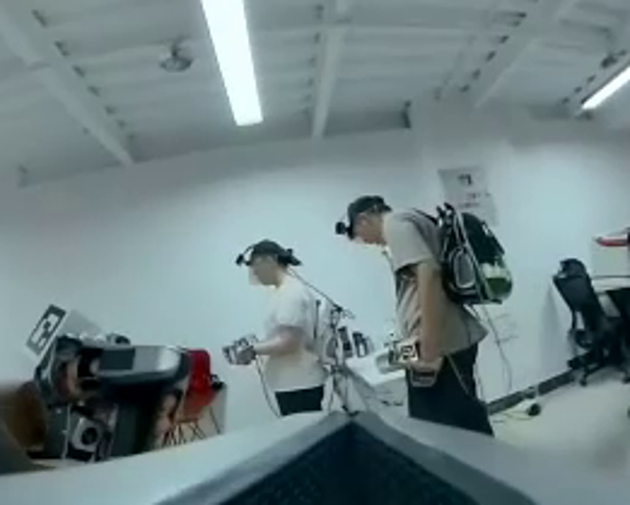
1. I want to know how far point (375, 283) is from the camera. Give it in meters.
3.112 meters
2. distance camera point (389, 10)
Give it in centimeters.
214.2 centimeters
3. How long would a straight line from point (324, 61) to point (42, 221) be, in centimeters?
295.3 centimeters
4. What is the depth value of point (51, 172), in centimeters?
313.9 centimeters
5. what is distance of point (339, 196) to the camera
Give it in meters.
3.246 meters
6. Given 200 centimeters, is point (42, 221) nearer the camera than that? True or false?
false
